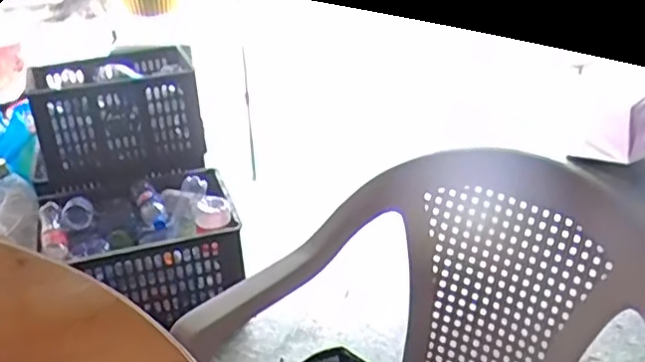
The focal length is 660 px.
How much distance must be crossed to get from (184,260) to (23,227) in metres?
0.44

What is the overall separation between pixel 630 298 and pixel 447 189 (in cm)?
25.6

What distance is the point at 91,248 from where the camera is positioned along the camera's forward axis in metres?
1.51

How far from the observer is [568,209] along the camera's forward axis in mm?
804

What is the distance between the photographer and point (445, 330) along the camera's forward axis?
94.4 cm

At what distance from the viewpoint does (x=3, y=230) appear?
5.225 feet

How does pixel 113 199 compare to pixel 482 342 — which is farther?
pixel 113 199

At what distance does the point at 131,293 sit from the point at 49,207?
0.29 m

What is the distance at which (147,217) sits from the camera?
5.356 ft

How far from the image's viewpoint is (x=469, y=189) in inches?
33.51

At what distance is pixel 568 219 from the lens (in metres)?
0.81

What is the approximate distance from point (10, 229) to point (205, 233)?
0.50m

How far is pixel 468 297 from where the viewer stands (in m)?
0.92

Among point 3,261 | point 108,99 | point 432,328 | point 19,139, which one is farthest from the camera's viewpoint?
point 19,139

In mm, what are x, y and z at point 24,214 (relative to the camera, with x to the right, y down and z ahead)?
(-745, 83, 1649)

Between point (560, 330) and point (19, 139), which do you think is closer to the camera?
point (560, 330)

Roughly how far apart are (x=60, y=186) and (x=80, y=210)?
0.714 ft

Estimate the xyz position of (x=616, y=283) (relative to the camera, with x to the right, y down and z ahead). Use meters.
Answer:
(0.346, 0.121, 0.777)

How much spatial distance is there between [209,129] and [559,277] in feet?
5.63

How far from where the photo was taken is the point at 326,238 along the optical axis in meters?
0.98

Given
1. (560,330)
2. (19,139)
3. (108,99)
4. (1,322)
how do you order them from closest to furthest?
(1,322) < (560,330) < (108,99) < (19,139)

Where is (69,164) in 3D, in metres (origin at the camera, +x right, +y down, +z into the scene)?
(-0.657, -0.043, 1.713)

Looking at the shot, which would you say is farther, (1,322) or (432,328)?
(432,328)
